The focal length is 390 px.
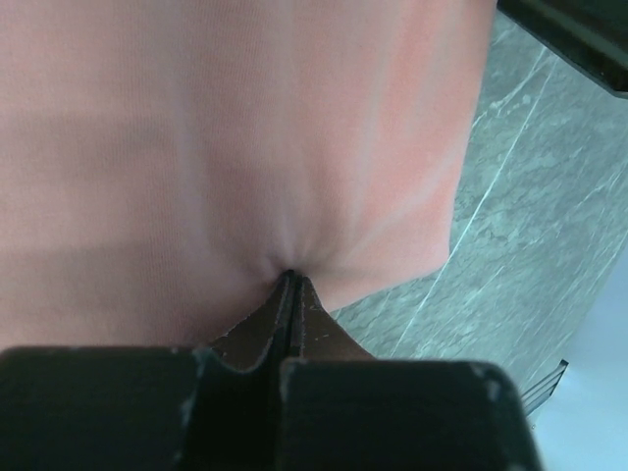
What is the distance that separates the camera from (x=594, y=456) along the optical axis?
0.623 m

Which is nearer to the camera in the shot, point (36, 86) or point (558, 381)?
point (36, 86)

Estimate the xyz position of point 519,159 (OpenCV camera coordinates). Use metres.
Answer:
(0.130, -0.049, 0.240)

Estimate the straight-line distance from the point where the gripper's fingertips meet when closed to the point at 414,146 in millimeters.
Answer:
73

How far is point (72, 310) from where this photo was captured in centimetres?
10.8

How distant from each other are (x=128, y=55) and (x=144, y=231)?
4.5 centimetres

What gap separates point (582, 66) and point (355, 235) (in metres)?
0.102

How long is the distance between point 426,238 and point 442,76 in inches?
2.97

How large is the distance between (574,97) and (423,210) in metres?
0.157

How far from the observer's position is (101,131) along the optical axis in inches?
3.73

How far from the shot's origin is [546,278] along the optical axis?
37.3 cm

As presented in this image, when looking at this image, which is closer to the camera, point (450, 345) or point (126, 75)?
point (126, 75)

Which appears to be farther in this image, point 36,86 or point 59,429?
point 36,86

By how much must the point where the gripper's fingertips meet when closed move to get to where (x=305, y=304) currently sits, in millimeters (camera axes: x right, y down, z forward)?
(4, 1, -41)

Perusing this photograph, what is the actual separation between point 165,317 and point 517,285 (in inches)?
12.29

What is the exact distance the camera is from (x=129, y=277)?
0.367 feet

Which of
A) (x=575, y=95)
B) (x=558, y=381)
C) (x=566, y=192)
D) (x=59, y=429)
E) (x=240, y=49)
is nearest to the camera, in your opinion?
(x=59, y=429)

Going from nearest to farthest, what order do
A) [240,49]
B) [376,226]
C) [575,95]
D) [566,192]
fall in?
[240,49] < [376,226] < [575,95] < [566,192]

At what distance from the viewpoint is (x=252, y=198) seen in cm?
12.4

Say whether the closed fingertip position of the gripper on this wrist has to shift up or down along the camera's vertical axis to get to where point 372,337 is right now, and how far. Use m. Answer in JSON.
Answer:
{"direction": "down", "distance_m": 0.042}

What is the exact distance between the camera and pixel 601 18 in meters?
0.090

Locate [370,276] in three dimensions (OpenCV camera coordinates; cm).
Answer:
(2.7, 1.8, 17.7)

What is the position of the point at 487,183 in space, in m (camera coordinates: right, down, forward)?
(0.105, -0.033, 0.230)

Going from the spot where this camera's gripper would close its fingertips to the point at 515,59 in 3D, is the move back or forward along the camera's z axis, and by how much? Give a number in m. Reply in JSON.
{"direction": "forward", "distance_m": 0.043}

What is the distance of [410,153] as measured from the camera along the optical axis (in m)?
0.157

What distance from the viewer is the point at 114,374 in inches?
1.28
